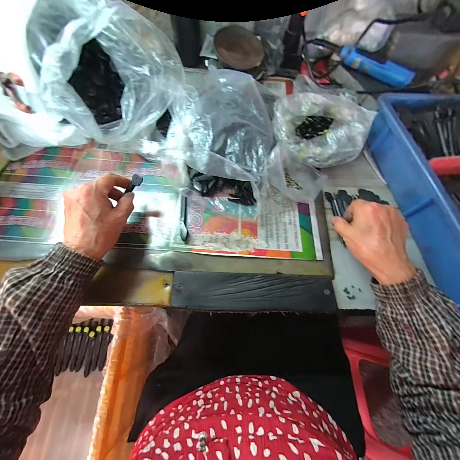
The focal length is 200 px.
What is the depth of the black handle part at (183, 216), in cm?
32.1
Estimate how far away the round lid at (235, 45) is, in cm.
45.7
